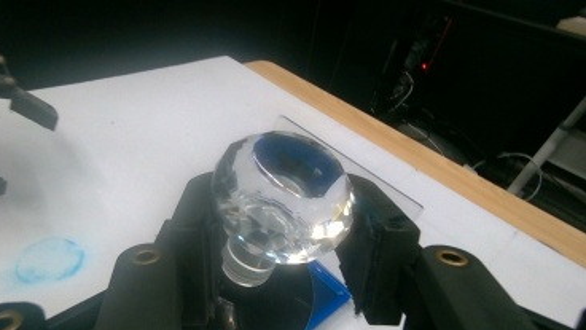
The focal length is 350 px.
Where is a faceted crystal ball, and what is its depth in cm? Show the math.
Location: (258, 188)
Edge pixels: (222, 214), (353, 195)
Size in the image = sqrt((353 - 222)^2 + (214 - 195)^2) = 132 px
True size: about 3.3 cm
Distance from the camera = focal length * true size / size in the image = 350 * 3.3 / 132 = 8.8 cm
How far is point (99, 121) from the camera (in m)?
0.425
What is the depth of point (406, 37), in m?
1.722
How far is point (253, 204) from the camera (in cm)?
8.1
